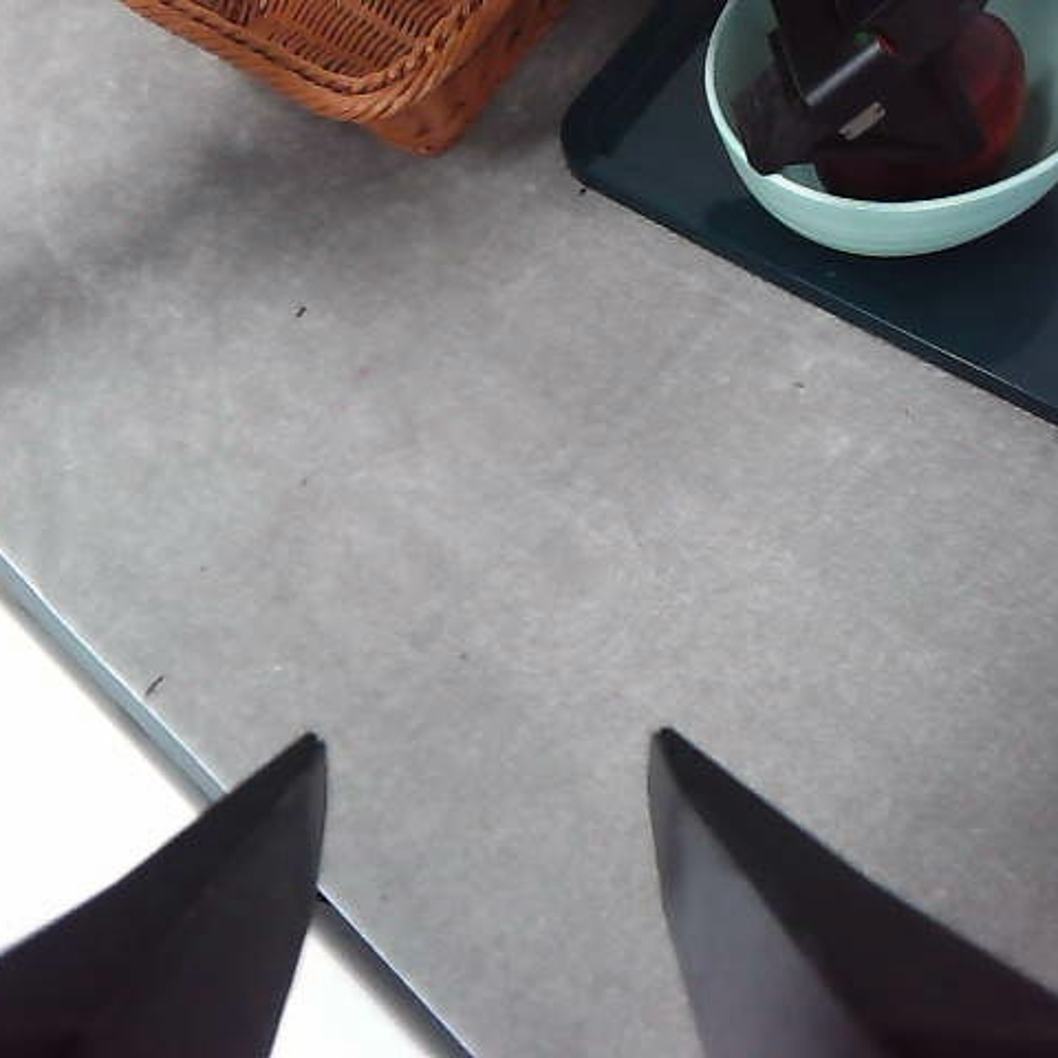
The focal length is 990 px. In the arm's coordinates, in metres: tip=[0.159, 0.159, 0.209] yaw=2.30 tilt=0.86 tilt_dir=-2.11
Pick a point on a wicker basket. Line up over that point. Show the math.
Wicker basket: at (404, 67)
Where the gripper would land: (695, 899)
Error right in the picture ≈ -0.068 m
Error up in the picture ≈ 0.266 m
Picture right, in the arm's axes = (cos(yaw), sin(yaw)) = (cos(2.30), sin(2.30)) = (-0.666, 0.746)
Picture up, in the arm's axes = (-sin(yaw), cos(yaw)) = (-0.746, -0.666)
Move = error right × picture right + error up × picture up = -0.068 × (-0.666, 0.746) + 0.266 × (-0.746, -0.666) = (-0.153, -0.228) m
Goal = tip + move = (0.159, 0.159) + (-0.153, -0.228) = (0.006, -0.069) m
Length of the move = √((-0.153)² + (-0.228)²) = 0.275 m
Lined up before the move (within 0.02 m)? 0.275 ≥ 0.02, so no
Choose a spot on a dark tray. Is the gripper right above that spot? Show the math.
Dark tray: at (1050, 314)
Where the gripper would land: (695, 899)
Error right in the picture ≈ 0.125 m
Error up in the picture ≈ 0.170 m
Picture right, in the arm's axes = (cos(yaw), sin(yaw)) = (cos(2.30), sin(2.30)) = (-0.666, 0.746)
Picture up, in the arm's axes = (-sin(yaw), cos(yaw)) = (-0.746, -0.666)
Move = error right × picture right + error up × picture up = 0.125 × (-0.666, 0.746) + 0.170 × (-0.746, -0.666) = (-0.210, -0.020) m
Goal = tip + move = (0.159, 0.159) + (-0.210, -0.020) = (-0.051, 0.139) m
Length of the move = √((-0.210)² + (-0.020)²) = 0.211 m
Lined up (within 0.02 m)? 0.211 ≥ 0.02, so no
